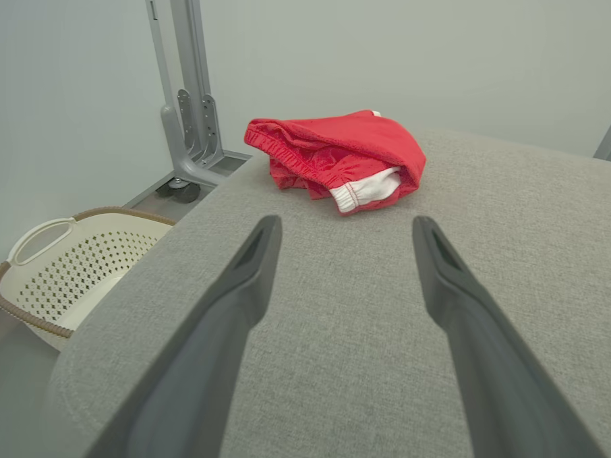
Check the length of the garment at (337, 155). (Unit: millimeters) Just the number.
148
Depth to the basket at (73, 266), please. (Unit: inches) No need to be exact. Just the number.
24
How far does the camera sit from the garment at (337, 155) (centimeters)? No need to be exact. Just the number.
30
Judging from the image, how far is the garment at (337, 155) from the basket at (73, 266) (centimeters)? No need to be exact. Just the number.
60
